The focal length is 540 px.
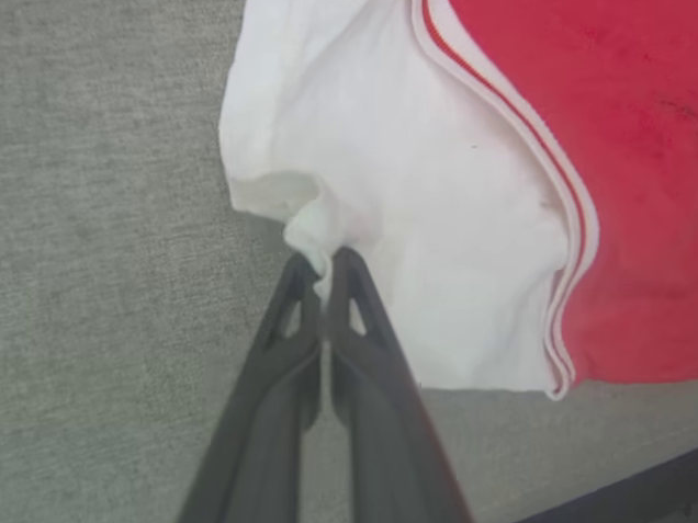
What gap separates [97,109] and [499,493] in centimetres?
17.7

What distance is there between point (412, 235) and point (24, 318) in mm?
107

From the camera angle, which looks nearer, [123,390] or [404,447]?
[404,447]

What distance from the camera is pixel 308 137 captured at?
147 millimetres

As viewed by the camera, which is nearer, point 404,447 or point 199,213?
point 404,447

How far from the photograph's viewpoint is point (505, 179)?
158mm

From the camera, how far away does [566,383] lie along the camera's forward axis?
6.59 inches

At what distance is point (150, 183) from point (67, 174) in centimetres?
2.2

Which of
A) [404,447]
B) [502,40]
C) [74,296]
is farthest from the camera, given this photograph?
[502,40]

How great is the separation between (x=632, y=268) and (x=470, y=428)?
0.074m

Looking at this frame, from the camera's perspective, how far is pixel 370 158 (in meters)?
0.152

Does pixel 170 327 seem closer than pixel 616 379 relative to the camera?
Yes

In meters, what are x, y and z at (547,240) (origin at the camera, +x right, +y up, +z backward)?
(0.057, 0.006, -0.155)

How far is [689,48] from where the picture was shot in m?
0.193

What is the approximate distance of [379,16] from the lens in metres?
0.155

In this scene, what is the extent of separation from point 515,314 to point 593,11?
0.381 ft

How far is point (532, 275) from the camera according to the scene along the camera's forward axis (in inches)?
6.04

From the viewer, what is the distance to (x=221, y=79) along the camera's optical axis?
15.6cm

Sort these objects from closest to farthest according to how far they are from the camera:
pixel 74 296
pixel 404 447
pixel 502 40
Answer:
pixel 404 447 → pixel 74 296 → pixel 502 40

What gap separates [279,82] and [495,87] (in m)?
0.067

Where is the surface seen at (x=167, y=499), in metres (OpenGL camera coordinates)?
(-0.051, -0.067, -0.152)

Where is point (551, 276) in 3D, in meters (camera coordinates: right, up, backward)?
(0.059, -0.004, -0.158)

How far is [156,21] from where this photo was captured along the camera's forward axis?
153 mm
